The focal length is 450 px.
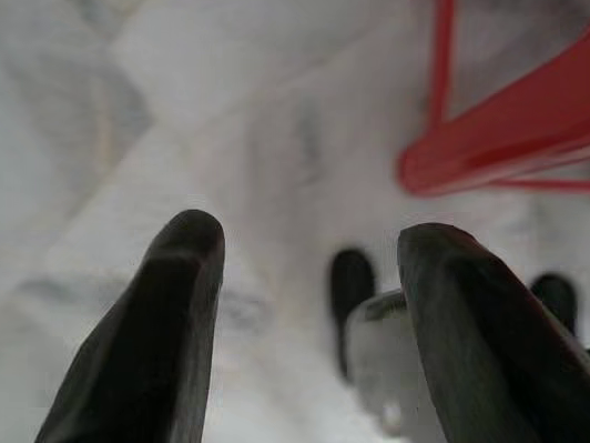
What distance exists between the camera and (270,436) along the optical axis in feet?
2.189

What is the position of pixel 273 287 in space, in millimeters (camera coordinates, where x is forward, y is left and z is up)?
(657, 32, -95)

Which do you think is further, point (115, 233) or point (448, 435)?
point (115, 233)

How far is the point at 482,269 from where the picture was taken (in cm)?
7.6

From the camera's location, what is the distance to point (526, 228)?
25.52 inches

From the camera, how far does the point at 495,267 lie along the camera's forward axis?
0.077 m

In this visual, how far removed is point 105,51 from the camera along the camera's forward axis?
0.663 meters

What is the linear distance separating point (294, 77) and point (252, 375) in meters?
0.439

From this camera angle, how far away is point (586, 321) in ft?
2.149

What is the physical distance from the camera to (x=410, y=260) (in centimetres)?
10.0

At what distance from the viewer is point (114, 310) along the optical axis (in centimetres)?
6.6

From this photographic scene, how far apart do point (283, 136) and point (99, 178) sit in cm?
28.5

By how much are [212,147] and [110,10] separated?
263 millimetres

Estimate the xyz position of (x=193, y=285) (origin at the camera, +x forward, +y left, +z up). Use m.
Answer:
(0.071, 0.016, -0.010)

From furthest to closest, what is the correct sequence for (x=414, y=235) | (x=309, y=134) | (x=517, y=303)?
(x=309, y=134) > (x=414, y=235) > (x=517, y=303)

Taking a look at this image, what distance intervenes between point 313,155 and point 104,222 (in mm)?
327

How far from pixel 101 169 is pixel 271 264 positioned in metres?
0.294

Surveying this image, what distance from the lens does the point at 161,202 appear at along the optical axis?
656 millimetres

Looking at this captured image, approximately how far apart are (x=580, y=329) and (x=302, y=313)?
0.399 metres

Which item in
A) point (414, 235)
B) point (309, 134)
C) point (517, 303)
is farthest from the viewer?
point (309, 134)

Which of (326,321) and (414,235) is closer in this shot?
(414,235)

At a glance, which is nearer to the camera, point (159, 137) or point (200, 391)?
point (200, 391)

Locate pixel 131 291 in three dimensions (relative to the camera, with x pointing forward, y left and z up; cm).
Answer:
(6.8, 2.5, -1.1)
